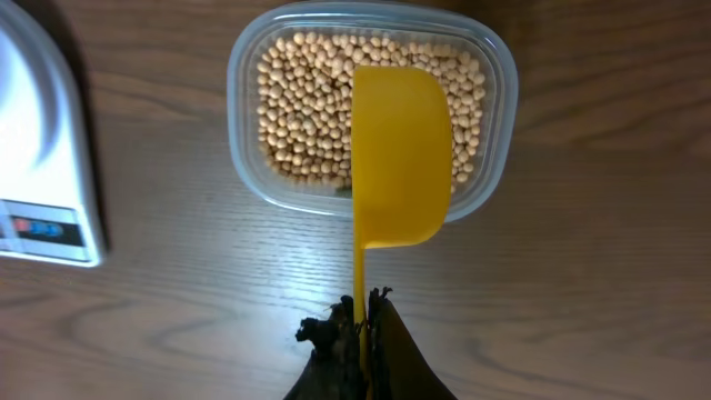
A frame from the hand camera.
Query: Estimate the camera's range to the surface at 410,32.
A. 4.3 inches
B. 2.4 inches
C. 7.8 inches
D. 1.3 inches
Result: C.
Query: Estimate the camera's range to the surface at 636,191.
A. 15.1 inches
B. 10.8 inches
Result: B.
Query: Estimate the camera's range to the surface at 509,353.
A. 13.1 inches
B. 53.4 inches
C. 26.4 inches
D. 108.0 inches
Result: A.
Query: Estimate the camera's range to the surface at 309,199.
A. 8.9 inches
B. 17.0 inches
C. 32.3 inches
Result: A.
Query: Estimate the camera's range to the surface at 490,68.
A. 7.8 inches
B. 4.8 inches
Result: A.
